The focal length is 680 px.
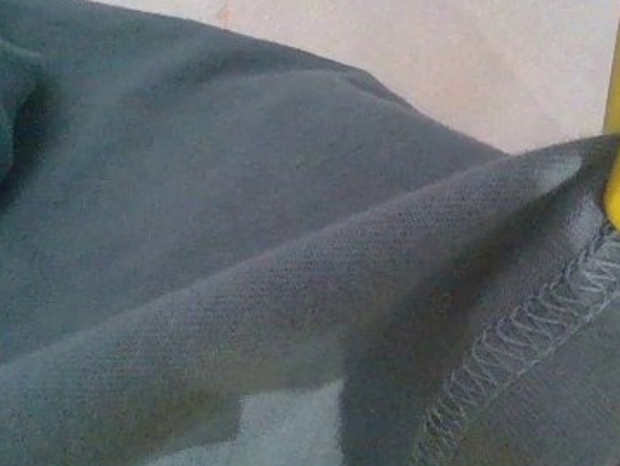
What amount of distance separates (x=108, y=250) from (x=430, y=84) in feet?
0.36

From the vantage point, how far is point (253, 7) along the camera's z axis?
0.757 ft

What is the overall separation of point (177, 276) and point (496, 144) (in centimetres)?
10.4

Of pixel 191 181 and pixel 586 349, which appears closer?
pixel 586 349

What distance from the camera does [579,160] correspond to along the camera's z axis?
7.8 centimetres

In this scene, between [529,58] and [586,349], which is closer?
[586,349]

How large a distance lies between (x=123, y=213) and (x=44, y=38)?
0.07 meters

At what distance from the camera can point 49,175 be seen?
190 millimetres

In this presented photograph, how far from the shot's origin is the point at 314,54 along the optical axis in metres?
0.21

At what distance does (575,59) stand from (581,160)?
0.16 m

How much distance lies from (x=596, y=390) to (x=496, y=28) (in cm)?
17.5

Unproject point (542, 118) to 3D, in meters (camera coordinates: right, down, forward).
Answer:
(0.074, -0.037, 0.212)

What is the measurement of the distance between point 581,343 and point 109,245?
0.420ft

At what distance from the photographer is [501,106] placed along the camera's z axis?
0.701 feet

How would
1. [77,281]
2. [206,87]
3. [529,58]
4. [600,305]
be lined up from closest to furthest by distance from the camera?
[600,305], [77,281], [206,87], [529,58]

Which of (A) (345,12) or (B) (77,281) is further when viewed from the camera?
(A) (345,12)

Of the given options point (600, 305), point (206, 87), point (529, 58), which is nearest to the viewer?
point (600, 305)

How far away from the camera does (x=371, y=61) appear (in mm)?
221

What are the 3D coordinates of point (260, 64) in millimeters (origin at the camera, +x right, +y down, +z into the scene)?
(-13, -47, 199)

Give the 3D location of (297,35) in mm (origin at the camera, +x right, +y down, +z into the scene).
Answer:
(-4, -64, 226)

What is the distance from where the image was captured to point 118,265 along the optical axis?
17.4 cm

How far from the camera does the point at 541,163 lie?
0.265 ft

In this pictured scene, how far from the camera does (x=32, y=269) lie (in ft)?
0.58
